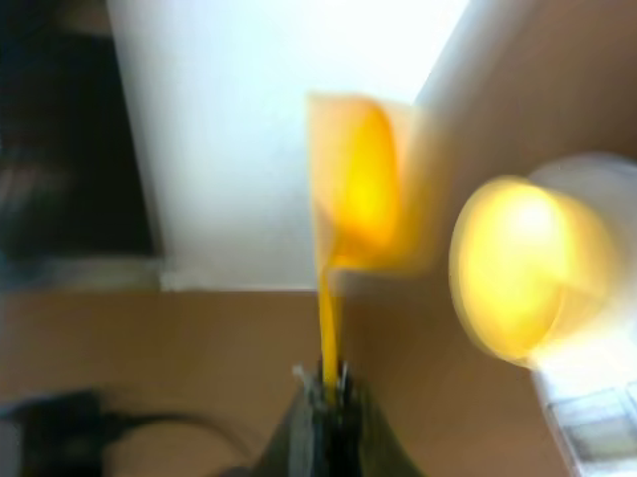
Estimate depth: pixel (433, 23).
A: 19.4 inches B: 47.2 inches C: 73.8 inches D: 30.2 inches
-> A: 19.4 inches
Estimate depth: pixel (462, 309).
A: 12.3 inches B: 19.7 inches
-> B: 19.7 inches
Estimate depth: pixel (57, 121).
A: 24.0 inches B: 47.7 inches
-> A: 24.0 inches
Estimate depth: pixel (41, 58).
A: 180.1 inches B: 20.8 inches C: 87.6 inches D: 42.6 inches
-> B: 20.8 inches
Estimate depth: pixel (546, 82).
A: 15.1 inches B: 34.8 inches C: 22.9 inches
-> A: 15.1 inches
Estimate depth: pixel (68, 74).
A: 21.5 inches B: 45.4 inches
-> A: 21.5 inches
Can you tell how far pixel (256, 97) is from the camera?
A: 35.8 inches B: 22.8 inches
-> B: 22.8 inches
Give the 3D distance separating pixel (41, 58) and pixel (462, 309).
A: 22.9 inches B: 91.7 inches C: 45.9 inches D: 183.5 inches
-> A: 22.9 inches
